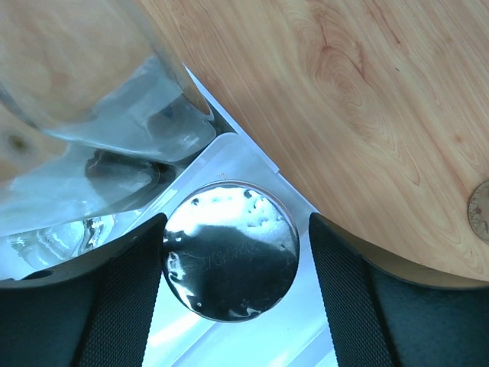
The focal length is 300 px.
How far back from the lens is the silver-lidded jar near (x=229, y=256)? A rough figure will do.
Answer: 12 centimetres
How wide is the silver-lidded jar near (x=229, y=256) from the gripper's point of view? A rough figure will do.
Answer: 5 centimetres
